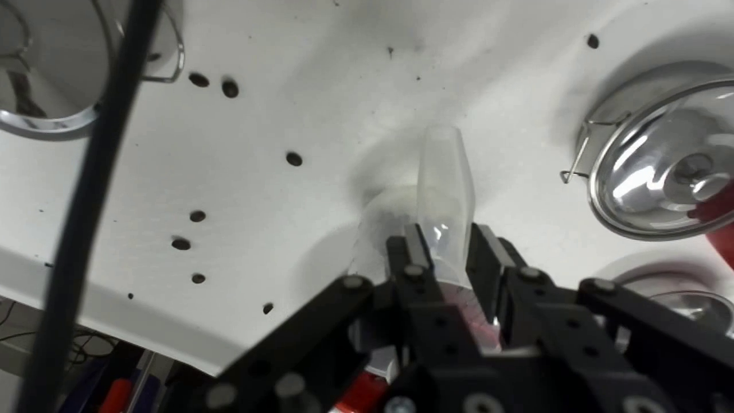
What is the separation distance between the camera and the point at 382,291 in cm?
12.6

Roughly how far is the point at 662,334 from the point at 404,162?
0.590 ft

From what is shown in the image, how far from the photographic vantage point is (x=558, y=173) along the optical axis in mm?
270

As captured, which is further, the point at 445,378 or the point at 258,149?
the point at 258,149

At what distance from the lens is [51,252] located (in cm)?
31.8

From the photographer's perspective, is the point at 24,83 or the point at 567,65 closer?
the point at 24,83

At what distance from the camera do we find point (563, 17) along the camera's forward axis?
0.21 m

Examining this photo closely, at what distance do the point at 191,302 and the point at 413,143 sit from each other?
234 mm

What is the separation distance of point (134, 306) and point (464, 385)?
0.36 metres

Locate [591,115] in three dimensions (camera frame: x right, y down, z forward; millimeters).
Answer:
(130, -53, 243)

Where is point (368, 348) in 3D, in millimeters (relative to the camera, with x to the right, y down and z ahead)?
(1, 41, 122)

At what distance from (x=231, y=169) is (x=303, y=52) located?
0.300 feet

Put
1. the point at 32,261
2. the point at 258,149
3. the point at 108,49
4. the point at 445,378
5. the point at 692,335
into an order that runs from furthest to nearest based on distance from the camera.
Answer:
the point at 32,261 → the point at 258,149 → the point at 108,49 → the point at 692,335 → the point at 445,378

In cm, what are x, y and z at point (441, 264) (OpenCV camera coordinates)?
(3.0, 2.3, 16.8)

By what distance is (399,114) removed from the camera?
0.809ft

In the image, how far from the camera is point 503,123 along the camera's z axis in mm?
249

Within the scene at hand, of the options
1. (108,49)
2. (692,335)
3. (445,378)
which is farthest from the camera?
(108,49)

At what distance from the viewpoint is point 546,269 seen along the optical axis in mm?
325

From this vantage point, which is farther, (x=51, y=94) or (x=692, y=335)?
(x=51, y=94)

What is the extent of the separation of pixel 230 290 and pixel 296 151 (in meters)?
0.15

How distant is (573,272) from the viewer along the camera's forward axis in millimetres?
326

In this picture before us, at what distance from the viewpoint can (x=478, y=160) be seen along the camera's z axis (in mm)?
264

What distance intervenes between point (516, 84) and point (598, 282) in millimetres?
145
